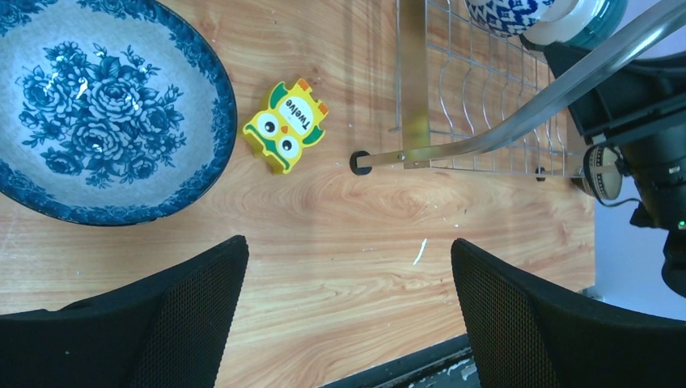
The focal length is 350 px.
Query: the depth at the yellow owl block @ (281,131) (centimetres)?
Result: The camera is 26.5 centimetres from the yellow owl block @ (281,131).
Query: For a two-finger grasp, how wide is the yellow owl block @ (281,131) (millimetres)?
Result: The yellow owl block @ (281,131): about 65 millimetres.
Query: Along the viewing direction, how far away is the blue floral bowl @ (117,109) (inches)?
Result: The camera is 8.2 inches from the blue floral bowl @ (117,109).
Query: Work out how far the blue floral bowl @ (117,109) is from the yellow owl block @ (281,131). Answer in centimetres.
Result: My estimate is 10.5 centimetres.
